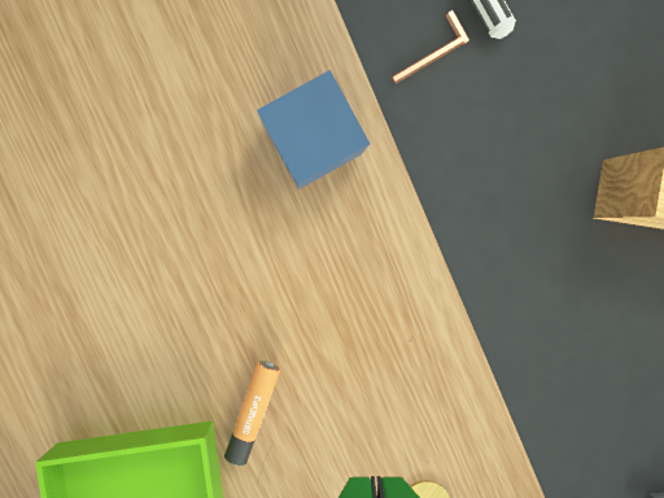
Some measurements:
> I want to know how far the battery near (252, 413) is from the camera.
About 0.218 m.
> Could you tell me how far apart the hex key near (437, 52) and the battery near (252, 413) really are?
Close to 0.174 m.
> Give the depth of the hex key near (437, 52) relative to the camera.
Looks like 0.223 m.
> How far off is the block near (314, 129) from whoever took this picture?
Maybe 0.193 m.
